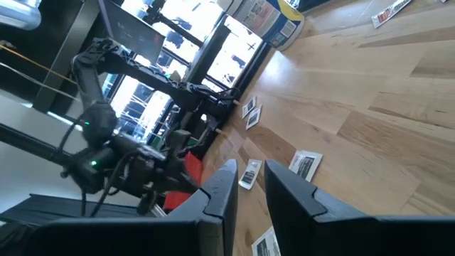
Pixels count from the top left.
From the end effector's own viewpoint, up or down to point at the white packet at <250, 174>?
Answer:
Nudge it down.
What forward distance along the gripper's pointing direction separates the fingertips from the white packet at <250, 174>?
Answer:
The white packet at <250, 174> is 28.0 centimetres ahead.
